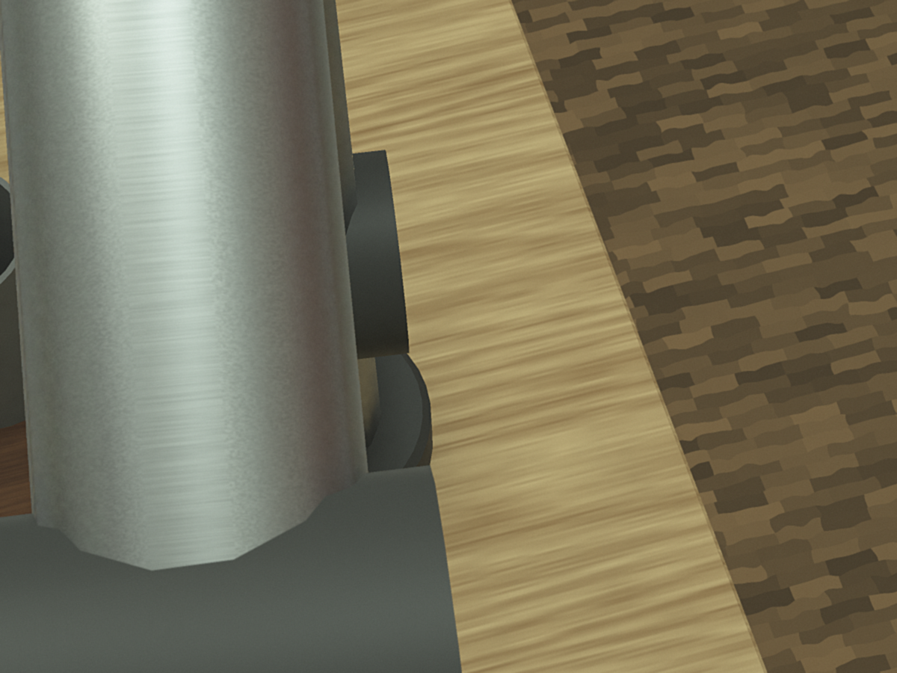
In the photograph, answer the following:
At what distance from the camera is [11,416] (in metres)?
0.997

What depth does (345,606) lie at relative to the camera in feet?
1.186

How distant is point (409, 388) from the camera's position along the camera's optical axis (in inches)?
38.17

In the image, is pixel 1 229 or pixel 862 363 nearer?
pixel 1 229

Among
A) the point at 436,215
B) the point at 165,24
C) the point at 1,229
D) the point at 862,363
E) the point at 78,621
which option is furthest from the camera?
the point at 862,363

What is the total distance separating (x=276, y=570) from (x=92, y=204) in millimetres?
79

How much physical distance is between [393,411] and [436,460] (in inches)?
1.65

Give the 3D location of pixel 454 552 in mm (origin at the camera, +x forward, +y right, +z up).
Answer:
(964, 3, -104)

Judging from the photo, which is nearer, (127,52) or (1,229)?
(127,52)

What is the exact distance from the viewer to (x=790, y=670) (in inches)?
71.08

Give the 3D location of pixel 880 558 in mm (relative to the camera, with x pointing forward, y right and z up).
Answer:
(1860, 401, -207)

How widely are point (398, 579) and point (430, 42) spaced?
0.791 m

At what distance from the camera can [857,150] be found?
6.897ft

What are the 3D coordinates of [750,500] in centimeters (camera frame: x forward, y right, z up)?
(189.4, 28.6, -15.5)

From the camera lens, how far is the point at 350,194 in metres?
0.802

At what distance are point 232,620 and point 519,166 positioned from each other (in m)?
0.739

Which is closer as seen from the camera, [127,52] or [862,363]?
[127,52]

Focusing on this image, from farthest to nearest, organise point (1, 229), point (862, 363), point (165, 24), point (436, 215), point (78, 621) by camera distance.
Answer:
point (862, 363)
point (436, 215)
point (1, 229)
point (165, 24)
point (78, 621)

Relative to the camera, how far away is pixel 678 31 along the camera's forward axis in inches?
86.24

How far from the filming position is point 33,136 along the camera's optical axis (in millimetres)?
392

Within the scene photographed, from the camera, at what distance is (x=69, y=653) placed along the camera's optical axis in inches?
14.10

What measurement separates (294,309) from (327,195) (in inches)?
1.12

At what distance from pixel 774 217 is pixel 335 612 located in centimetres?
174.5
